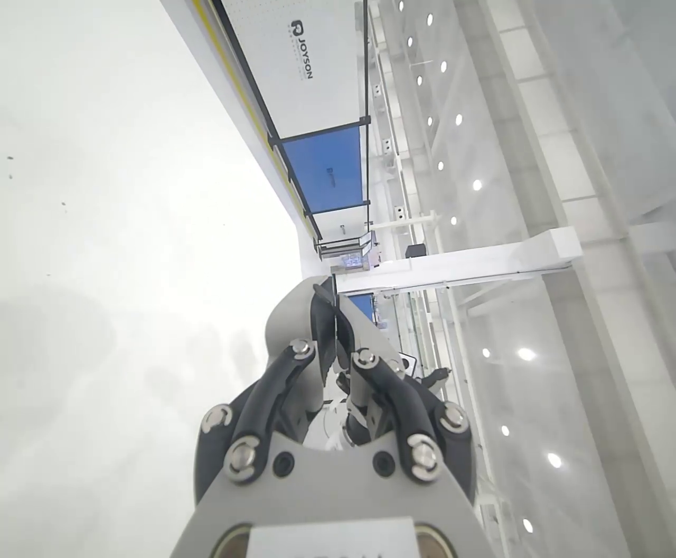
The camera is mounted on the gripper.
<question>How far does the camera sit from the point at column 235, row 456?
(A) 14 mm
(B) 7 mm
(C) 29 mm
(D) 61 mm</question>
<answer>(D)</answer>
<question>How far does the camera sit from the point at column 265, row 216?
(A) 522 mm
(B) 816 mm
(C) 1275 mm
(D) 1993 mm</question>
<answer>(A)</answer>
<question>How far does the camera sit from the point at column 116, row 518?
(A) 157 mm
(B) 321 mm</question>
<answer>(A)</answer>
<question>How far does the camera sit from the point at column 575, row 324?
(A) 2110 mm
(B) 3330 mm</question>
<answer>(B)</answer>
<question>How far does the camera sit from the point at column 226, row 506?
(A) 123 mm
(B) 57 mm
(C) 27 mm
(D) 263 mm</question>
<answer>(B)</answer>
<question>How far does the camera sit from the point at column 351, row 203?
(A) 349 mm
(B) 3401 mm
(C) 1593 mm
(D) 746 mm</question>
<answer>(B)</answer>
